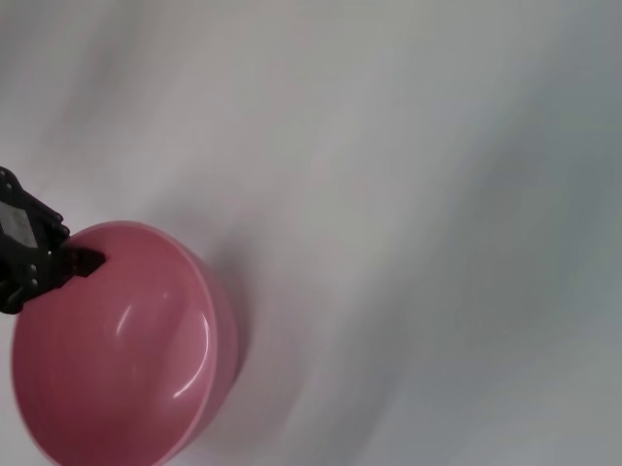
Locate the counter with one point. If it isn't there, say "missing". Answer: column 408, row 194
